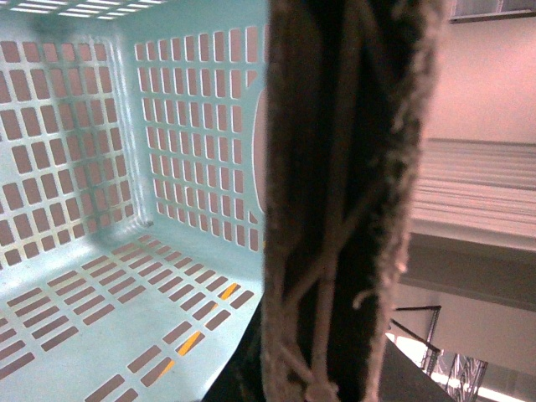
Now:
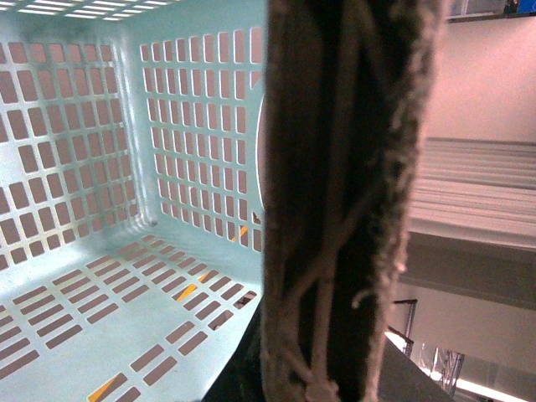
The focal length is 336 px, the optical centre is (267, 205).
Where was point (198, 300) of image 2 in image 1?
[195, 300]
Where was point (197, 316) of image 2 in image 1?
[194, 316]
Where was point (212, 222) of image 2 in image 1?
[208, 222]
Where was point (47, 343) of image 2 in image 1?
[42, 345]
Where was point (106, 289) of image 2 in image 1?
[102, 290]
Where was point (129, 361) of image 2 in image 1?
[126, 362]
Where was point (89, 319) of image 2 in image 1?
[85, 320]
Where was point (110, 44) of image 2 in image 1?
[111, 43]
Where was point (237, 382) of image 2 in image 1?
on the gripper
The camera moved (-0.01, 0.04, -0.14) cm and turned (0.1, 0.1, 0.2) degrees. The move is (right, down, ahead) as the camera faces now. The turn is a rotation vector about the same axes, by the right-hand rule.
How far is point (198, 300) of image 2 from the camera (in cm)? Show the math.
Match in image 1: (195, 300)
Lens distortion: small
With the camera's turn undone = (195, 300) rotated by (-0.1, -0.1, -0.2) degrees = (195, 301)
Parallax in x = 195 - 198 = -3 px, too small to triangulate
Depth by eye ≈ 27.3 cm
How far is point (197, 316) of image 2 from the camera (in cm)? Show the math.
Match in image 1: (194, 316)
Lens distortion: small
With the camera's turn undone = (194, 316) rotated by (-0.1, -0.1, -0.2) degrees = (194, 317)
Parallax in x = 194 - 197 = -3 px, too small to triangulate
Depth by eye ≈ 26.0 cm
